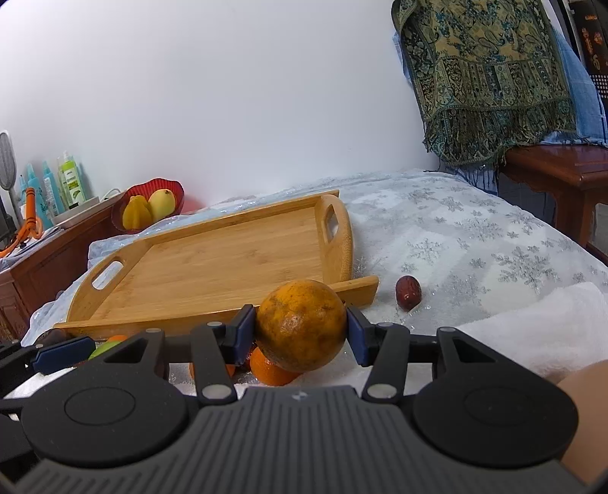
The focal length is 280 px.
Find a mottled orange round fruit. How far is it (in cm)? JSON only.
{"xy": [300, 328], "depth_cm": 11.6}
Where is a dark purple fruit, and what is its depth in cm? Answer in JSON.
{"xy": [408, 292], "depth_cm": 20.6}
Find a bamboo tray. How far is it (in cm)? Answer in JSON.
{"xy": [186, 276], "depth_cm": 32.5}
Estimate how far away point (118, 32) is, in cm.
59.3
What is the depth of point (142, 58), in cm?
64.3
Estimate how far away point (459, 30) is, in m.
0.497
